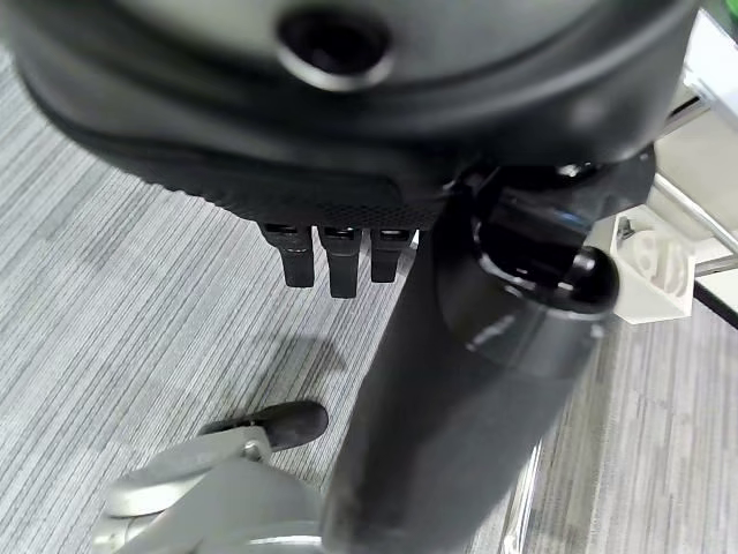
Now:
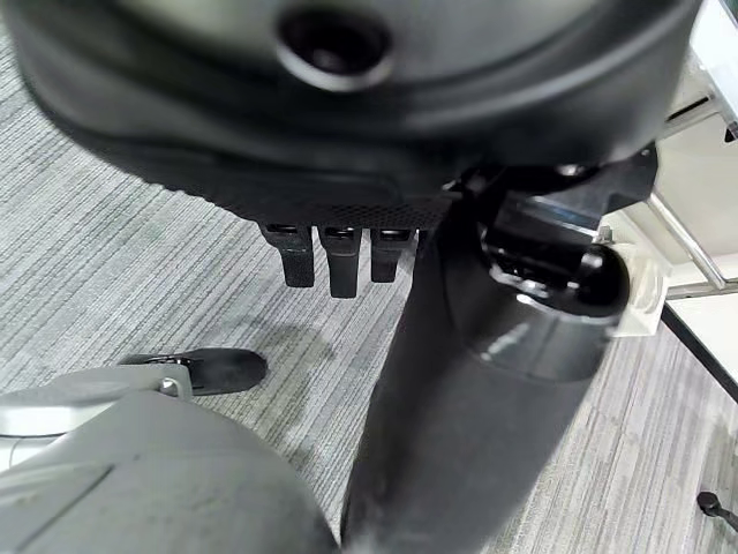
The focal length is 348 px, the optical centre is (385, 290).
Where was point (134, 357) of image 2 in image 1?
[212, 426]
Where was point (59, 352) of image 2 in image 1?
[144, 434]
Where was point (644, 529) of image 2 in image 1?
[710, 505]
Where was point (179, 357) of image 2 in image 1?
[252, 418]
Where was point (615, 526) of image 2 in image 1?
[682, 508]
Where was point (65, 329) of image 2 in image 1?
[145, 412]
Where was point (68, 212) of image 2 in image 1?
[130, 305]
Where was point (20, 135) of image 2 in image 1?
[74, 242]
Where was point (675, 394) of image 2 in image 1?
[718, 366]
